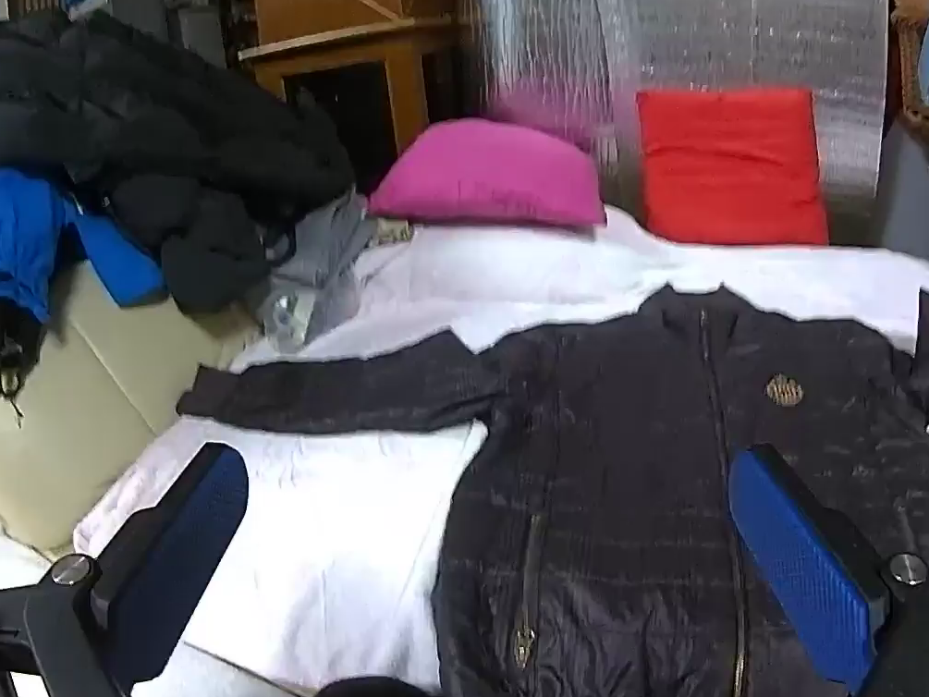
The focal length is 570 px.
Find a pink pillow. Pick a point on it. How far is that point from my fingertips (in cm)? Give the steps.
Where the fingertips would meet: pixel (490, 429), depth ≈ 13.1 cm
Pink pillow: pixel (484, 172), depth ≈ 92.6 cm
Ahead = object depth - fingertip depth = 92.6 - 13.1 = 79.5 cm
Right of the fingertips ≈ -1.0 cm
Down from the fingertips ≈ -21.6 cm
Total distance = √(ahead² + right² + down²) = √(79.5² + (-1.0)² + (-21.6)²) = 82.4 cm
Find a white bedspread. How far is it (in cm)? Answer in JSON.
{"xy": [320, 589], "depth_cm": 43.7}
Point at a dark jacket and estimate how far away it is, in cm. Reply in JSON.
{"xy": [617, 652], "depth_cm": 33.3}
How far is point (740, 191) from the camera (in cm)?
104.6
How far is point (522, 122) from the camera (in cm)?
130.6
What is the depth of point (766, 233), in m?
1.01
